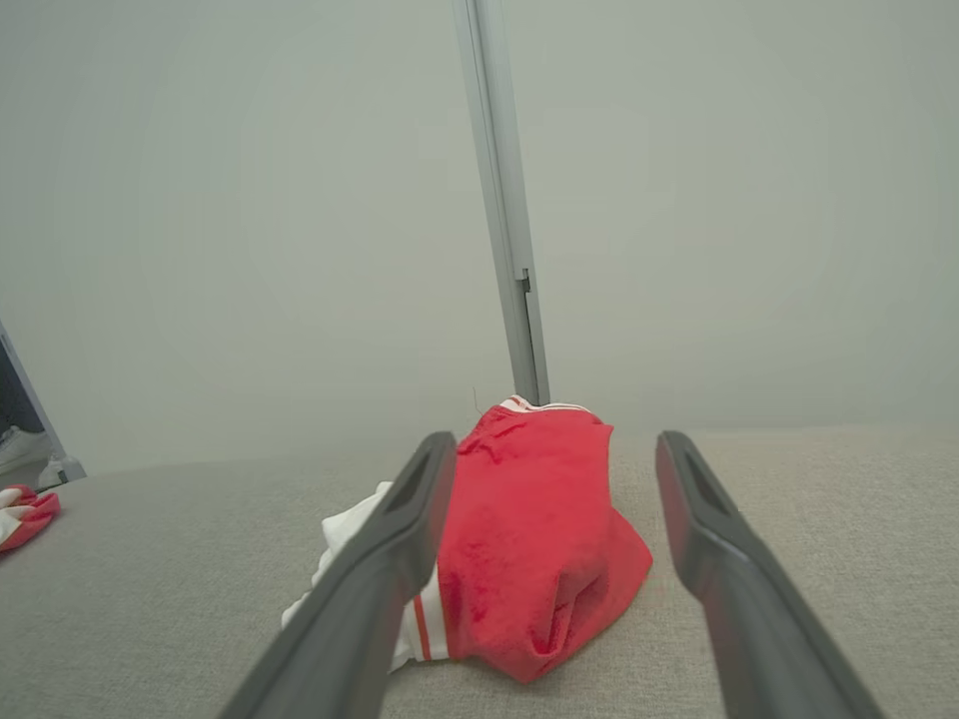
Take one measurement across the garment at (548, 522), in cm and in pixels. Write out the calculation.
Physical span ≈ 15.2 cm
Edges: (500, 669), (586, 410)
Apparent span = √((586 - 500)² + (669 - 410)²) = 273 px
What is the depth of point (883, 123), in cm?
58.9
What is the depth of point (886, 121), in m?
0.588
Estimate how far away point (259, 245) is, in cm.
76.5
